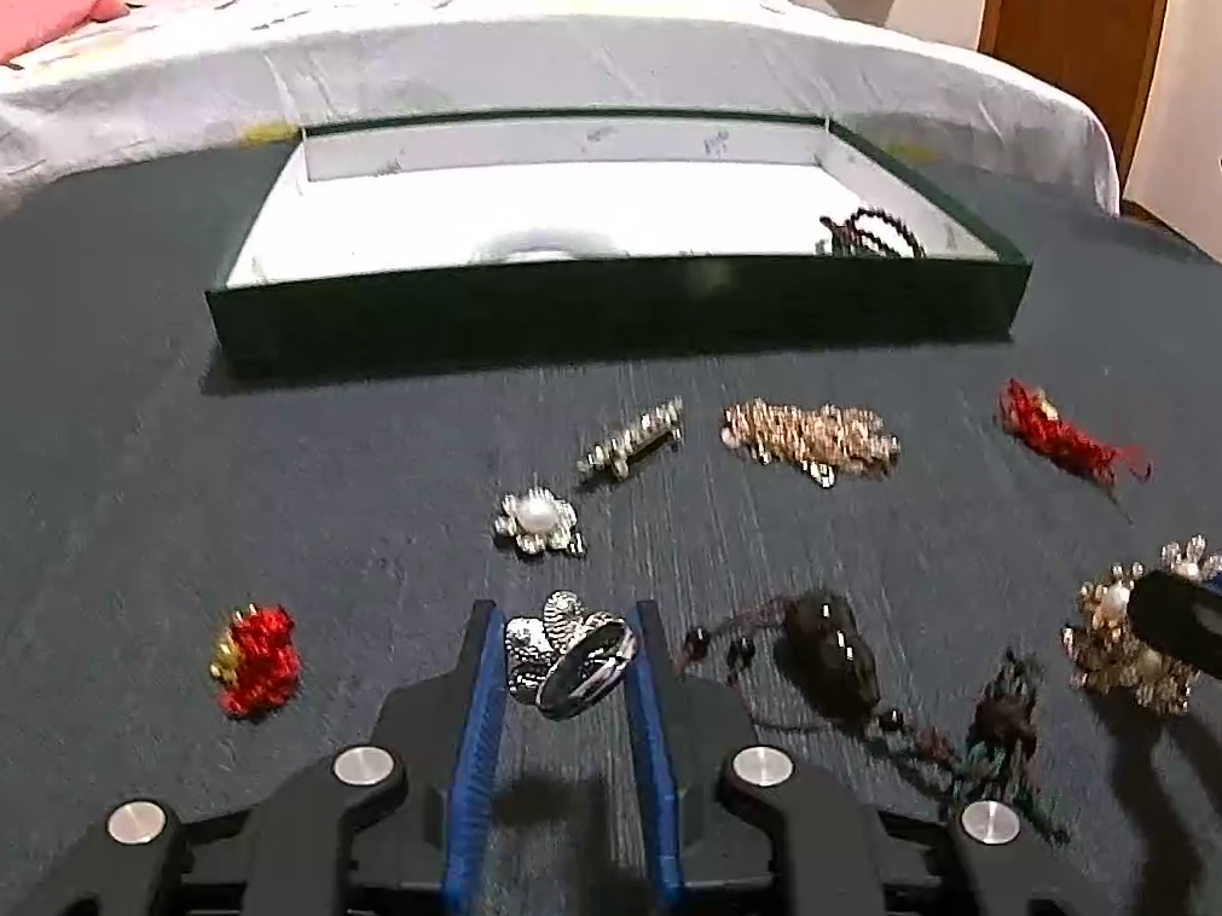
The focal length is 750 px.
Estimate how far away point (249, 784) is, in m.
0.13
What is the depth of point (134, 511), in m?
0.19
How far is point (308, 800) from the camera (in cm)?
7.0
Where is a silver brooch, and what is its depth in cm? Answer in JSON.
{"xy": [538, 520], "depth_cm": 18.9}
